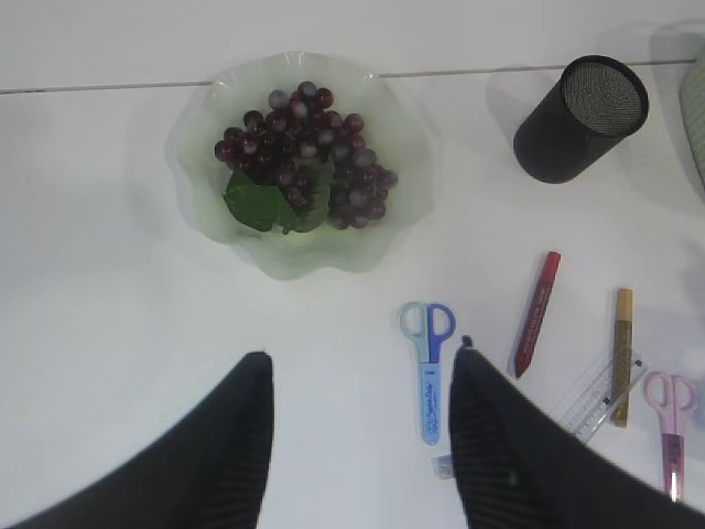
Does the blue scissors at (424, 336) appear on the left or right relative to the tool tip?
Right.

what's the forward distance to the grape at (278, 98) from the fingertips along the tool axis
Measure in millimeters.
389 millimeters.

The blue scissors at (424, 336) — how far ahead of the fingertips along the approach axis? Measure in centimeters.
33.4 centimeters.

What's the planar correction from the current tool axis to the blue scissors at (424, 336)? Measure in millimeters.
61 millimeters right / 184 millimeters down.

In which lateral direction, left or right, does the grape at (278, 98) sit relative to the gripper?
Left.

